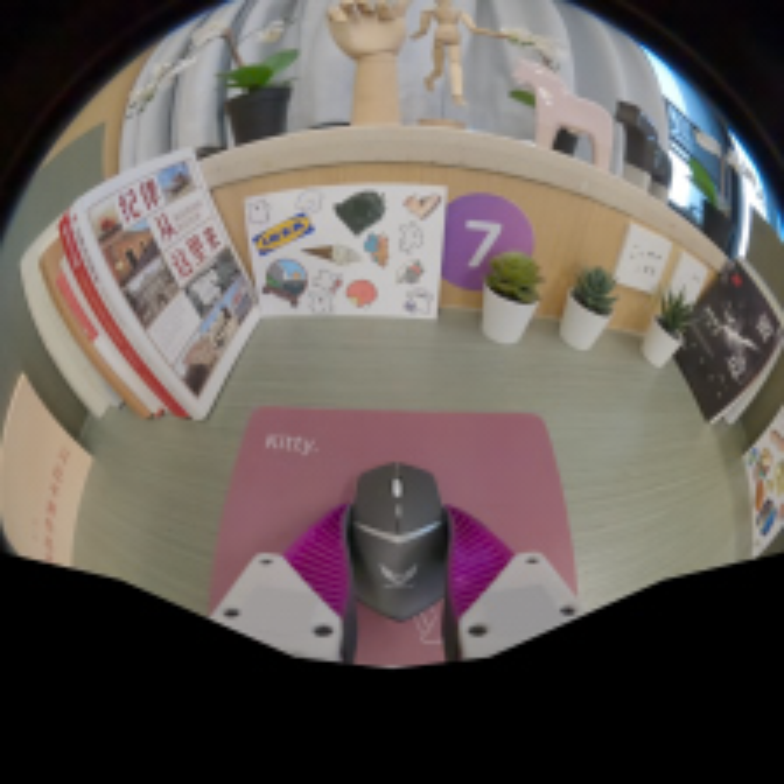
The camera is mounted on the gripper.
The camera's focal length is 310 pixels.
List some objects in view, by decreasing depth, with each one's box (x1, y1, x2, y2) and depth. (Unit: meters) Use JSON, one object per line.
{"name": "white sticker sheet", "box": [245, 182, 448, 318], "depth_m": 0.292}
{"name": "small potted succulent", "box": [560, 266, 616, 350], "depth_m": 0.280}
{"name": "small potted succulent", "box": [483, 252, 542, 343], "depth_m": 0.276}
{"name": "purple round sign", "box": [444, 192, 536, 290], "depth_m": 0.273}
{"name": "pink mouse pad", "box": [210, 406, 578, 668], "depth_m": 0.223}

